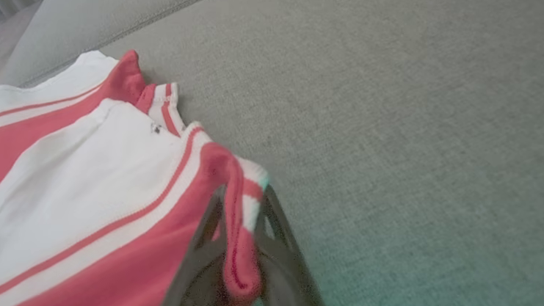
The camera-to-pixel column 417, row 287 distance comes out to 116 mm.
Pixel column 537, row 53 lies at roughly 172 mm from the camera.
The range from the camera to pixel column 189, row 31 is 303 mm.
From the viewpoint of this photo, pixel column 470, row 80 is 171 mm away.
